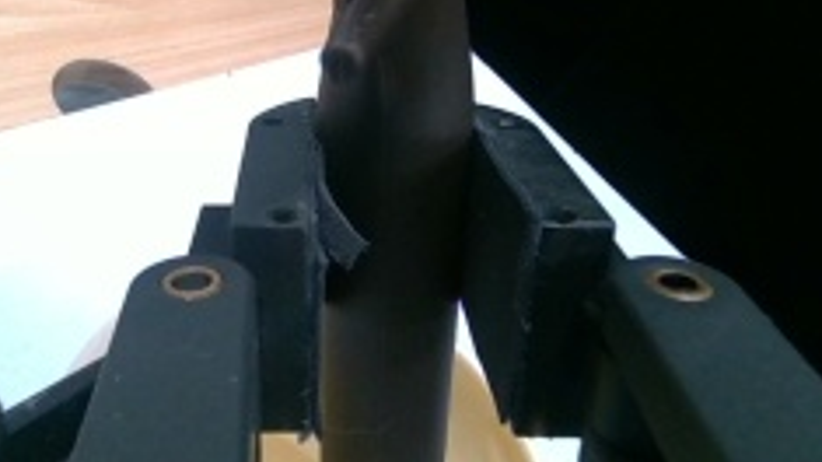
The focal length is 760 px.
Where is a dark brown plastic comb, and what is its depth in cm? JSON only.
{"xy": [397, 68], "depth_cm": 9.2}
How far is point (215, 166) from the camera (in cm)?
30.9
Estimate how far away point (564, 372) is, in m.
0.083
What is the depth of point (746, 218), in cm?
101.6
